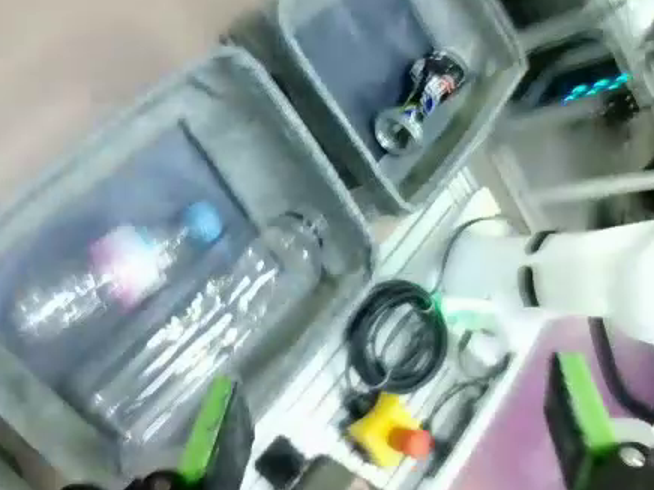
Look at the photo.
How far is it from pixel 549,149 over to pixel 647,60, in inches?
Just about 26.8 in.

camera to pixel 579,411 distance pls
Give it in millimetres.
112 mm.

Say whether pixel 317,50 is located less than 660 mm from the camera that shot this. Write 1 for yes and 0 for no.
1

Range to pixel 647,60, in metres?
1.397 m or so.

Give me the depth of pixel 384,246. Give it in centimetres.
Somewhere near 72.0 cm.

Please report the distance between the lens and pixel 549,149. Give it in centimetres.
Depth: 205.1 cm.

